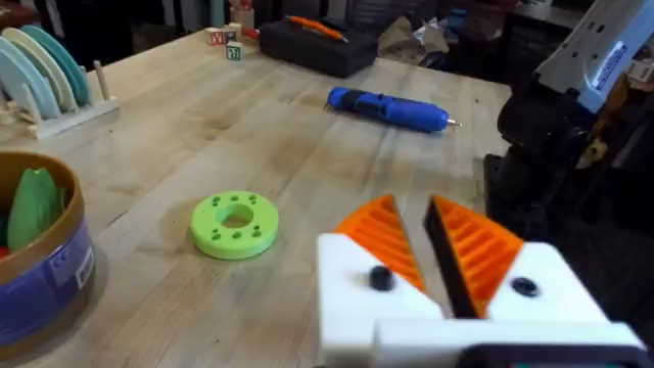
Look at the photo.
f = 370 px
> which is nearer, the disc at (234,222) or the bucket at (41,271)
In the comparison between the disc at (234,222) and the bucket at (41,271), the closer to the camera is the bucket.
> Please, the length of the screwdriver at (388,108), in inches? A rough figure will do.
Judging from the image, the screwdriver at (388,108) is about 9 in long.
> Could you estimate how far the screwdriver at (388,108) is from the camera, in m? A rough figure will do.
Seen from the camera, the screwdriver at (388,108) lies at a depth of 0.62 m.
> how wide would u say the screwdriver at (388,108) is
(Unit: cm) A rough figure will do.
Measured across, the screwdriver at (388,108) comes to 5 cm.
